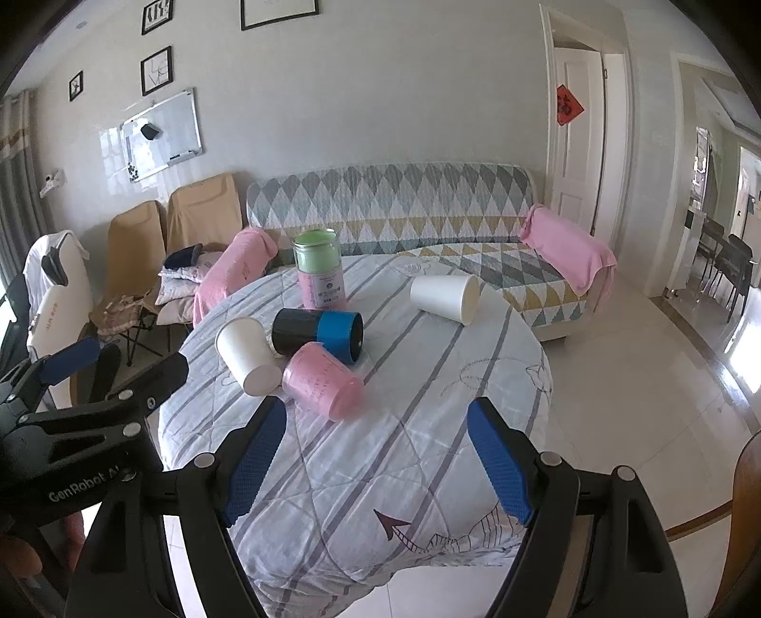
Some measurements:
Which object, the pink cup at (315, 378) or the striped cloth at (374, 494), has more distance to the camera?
pink cup

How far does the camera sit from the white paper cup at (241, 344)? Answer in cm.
32.7

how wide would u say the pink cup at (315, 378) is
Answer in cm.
8.0

